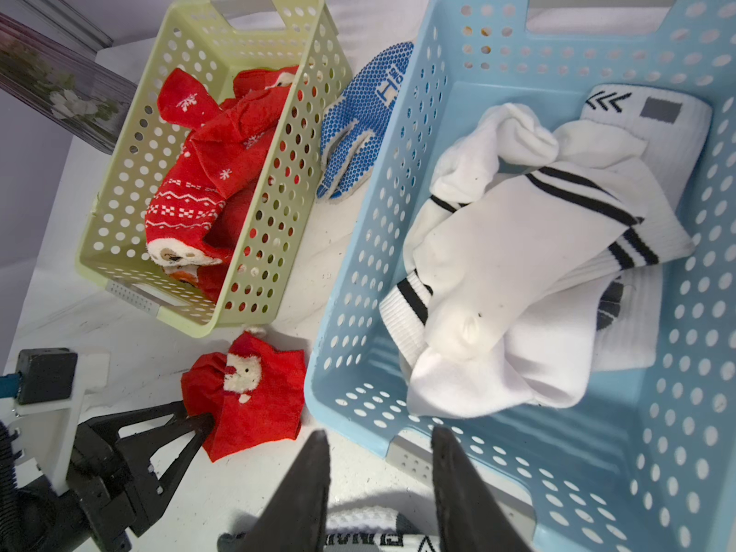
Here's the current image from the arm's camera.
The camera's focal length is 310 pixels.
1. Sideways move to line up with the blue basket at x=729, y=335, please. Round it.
Right: 7 inches
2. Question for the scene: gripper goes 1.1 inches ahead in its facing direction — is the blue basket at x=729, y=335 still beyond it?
Yes
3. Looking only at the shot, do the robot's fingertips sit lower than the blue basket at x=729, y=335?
Yes
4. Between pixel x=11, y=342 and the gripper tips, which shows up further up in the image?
Pixel x=11, y=342
